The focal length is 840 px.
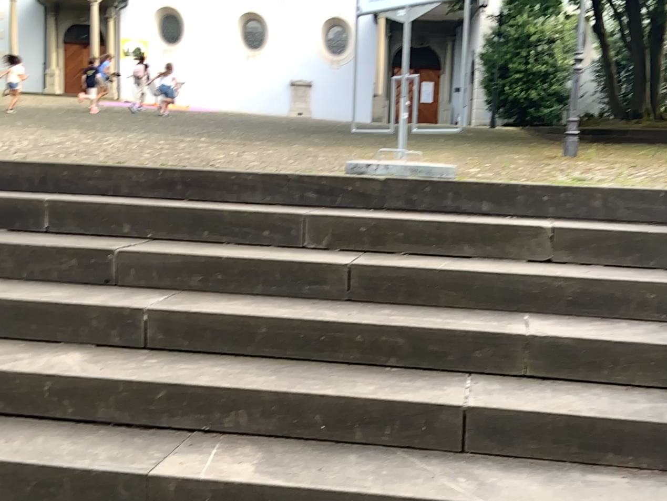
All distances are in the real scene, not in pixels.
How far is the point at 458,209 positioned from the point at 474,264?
1.22 feet

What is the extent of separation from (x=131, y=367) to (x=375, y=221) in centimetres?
125

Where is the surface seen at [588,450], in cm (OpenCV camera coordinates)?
(70, 55, 227)

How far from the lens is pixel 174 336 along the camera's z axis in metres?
2.91

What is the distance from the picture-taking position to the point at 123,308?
9.70 ft

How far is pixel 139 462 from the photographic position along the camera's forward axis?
2.31 meters

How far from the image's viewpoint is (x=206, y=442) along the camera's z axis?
2.40 m

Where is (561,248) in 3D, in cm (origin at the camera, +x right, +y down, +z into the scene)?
(89, -1, 325)

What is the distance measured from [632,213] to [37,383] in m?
2.31

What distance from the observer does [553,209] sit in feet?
11.2

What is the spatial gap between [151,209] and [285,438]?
1.59 meters

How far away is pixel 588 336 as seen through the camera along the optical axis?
2737mm

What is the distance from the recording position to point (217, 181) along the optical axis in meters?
3.90

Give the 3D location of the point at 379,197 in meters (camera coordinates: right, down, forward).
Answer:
(0.20, -0.23, 3.68)

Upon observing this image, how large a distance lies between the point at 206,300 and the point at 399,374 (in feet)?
2.55

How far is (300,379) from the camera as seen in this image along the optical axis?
2678mm

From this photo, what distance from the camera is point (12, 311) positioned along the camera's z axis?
2.97 m
